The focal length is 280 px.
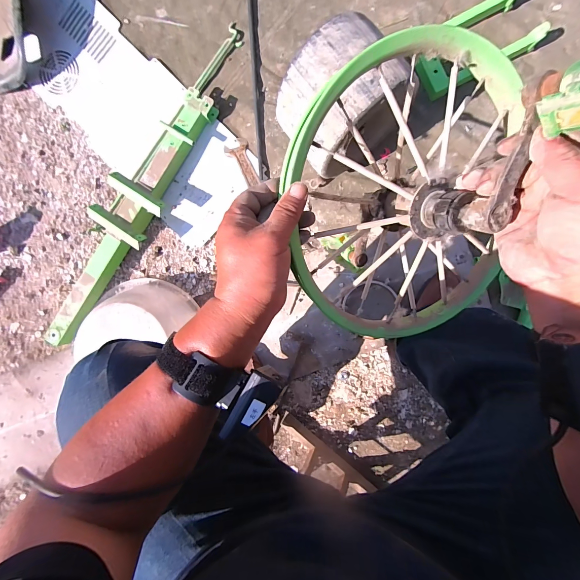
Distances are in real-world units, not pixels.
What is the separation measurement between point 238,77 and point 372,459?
1.062 m

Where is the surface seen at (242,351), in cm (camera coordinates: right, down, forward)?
(-4.3, 5.6, 25.5)

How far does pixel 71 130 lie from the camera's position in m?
0.761

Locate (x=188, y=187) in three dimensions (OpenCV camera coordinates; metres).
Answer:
(-0.272, -0.273, 0.755)

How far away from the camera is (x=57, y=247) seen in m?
0.777

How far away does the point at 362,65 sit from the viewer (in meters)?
0.245

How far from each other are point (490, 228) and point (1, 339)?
1147mm

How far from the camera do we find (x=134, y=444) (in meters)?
0.220

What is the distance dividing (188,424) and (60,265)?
0.792 meters

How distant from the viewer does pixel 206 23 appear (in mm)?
721

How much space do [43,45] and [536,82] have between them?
109.6 cm

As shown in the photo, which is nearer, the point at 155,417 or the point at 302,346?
the point at 155,417

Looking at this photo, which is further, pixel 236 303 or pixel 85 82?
pixel 85 82

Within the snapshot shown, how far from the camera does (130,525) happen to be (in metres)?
0.225

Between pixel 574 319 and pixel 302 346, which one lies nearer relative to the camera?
pixel 574 319

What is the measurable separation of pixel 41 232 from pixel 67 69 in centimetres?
43.3

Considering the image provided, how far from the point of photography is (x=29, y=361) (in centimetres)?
79.4

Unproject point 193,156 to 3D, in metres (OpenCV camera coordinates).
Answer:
(-0.252, -0.350, 0.741)

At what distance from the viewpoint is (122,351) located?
31.8 centimetres

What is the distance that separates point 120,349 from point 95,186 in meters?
0.660

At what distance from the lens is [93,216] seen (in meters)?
0.715
